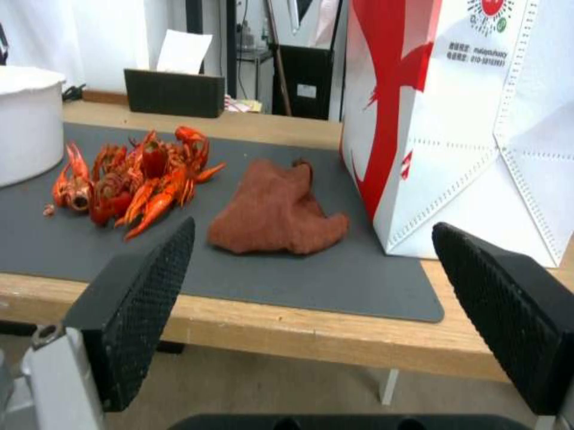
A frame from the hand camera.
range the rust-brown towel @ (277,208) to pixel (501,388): 1314 mm.
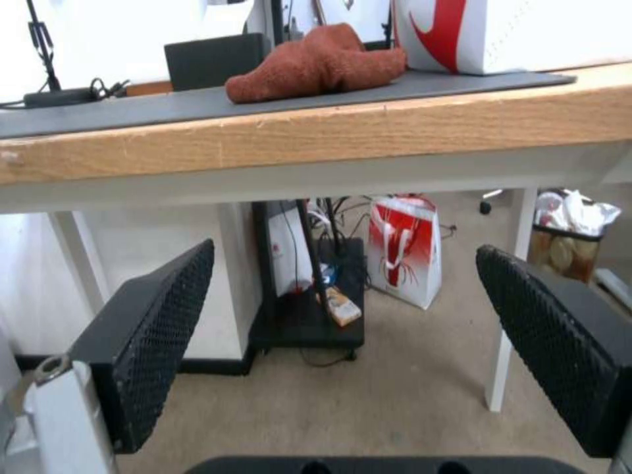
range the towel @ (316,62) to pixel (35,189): 230 mm.
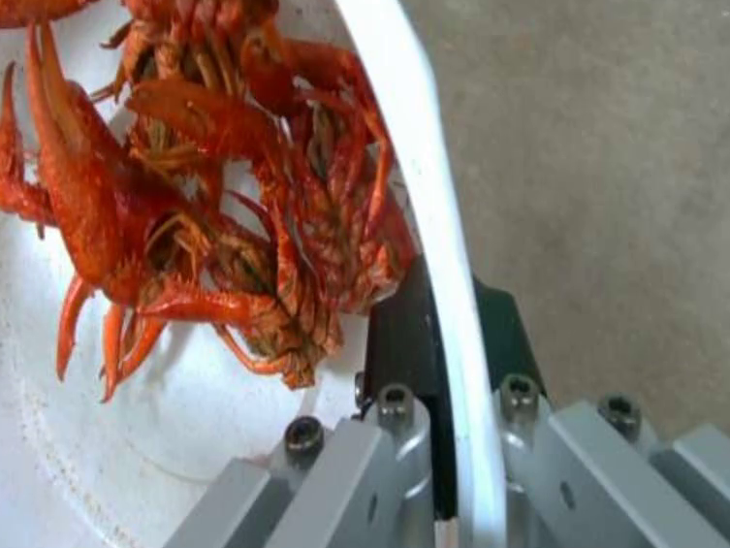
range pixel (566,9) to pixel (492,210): 226 mm.
